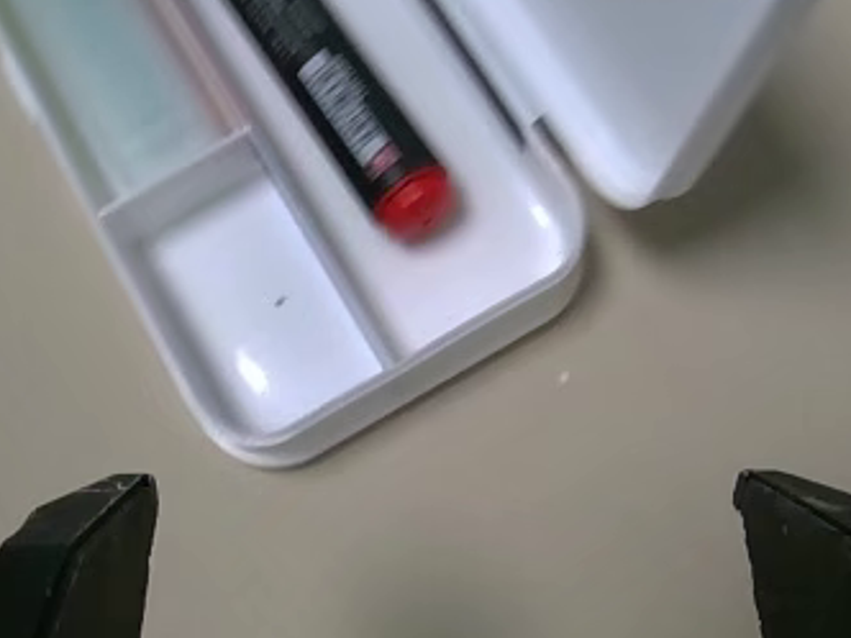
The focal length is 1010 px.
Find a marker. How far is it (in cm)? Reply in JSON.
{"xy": [347, 106], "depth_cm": 20.4}
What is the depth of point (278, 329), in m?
0.211
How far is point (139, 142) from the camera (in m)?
0.219
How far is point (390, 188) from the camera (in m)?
0.200
